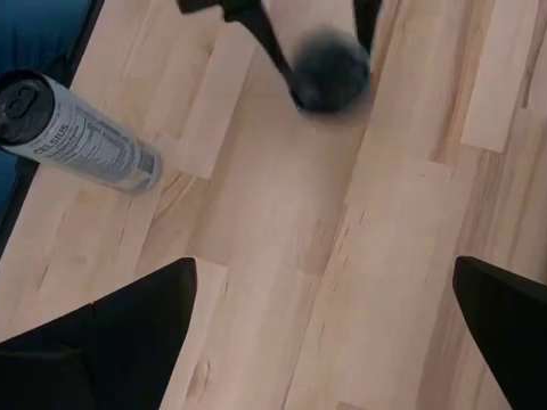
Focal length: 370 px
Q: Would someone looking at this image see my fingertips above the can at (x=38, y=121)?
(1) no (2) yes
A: (1)
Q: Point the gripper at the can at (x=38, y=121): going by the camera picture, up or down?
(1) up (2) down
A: (1)
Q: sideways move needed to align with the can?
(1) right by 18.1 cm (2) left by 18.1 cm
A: (2)
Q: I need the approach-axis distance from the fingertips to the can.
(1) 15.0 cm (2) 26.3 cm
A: (1)
